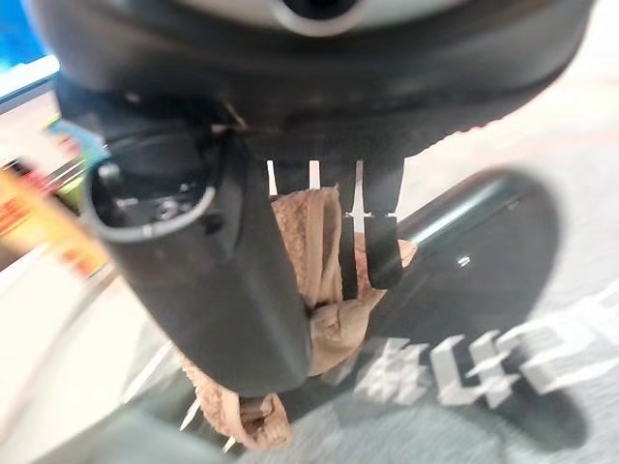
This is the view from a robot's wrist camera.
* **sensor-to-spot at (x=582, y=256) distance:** 135 mm
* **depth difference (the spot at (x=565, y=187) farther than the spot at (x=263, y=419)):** 58 mm
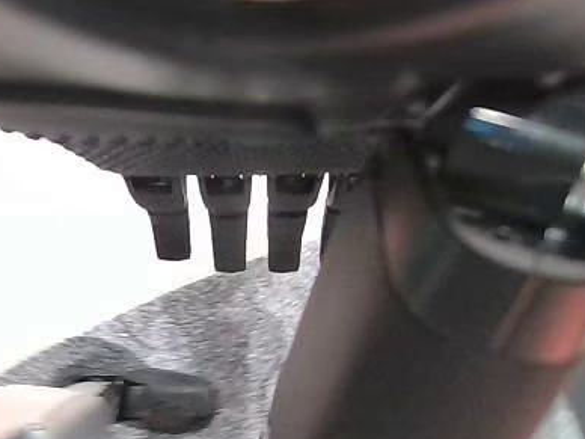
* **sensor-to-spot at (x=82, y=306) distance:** 509 mm
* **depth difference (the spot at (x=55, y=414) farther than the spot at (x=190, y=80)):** 234 mm
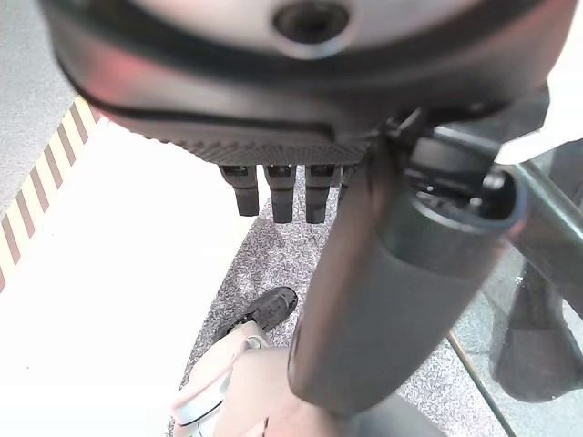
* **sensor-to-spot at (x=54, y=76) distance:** 630 mm
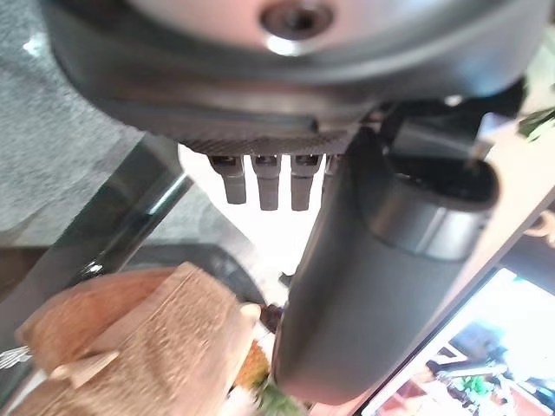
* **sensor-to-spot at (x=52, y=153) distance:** 463 mm
